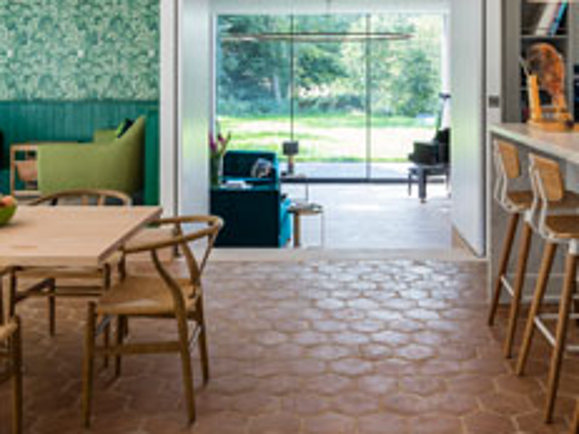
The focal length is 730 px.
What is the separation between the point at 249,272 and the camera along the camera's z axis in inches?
217

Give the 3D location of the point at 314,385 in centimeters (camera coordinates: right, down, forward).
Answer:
(12, 76, 342)

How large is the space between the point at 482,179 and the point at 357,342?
2408mm

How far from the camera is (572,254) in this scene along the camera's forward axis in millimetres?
2969

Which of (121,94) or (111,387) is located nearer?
(111,387)

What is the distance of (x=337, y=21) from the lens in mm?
11718

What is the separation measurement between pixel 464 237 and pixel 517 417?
344 cm

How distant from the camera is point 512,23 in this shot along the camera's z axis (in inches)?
224

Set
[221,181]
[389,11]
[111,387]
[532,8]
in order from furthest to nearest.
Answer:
[389,11] > [221,181] > [532,8] > [111,387]

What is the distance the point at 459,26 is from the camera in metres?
6.36

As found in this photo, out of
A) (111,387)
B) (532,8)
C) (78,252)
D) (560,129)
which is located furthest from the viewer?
(532,8)

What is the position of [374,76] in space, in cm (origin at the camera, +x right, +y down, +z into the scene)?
(136, -222, 1131)

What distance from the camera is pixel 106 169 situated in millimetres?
6913

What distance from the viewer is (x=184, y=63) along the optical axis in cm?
586

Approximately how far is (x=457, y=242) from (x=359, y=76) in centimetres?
531

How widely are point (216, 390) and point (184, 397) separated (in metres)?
0.15

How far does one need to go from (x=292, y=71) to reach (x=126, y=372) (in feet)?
27.1

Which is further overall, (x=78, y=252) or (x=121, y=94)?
(x=121, y=94)

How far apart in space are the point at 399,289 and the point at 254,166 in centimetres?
383

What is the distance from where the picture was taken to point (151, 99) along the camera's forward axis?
8155 mm

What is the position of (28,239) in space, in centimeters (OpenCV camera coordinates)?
(-101, 8, 293)

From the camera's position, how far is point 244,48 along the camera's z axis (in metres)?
11.4
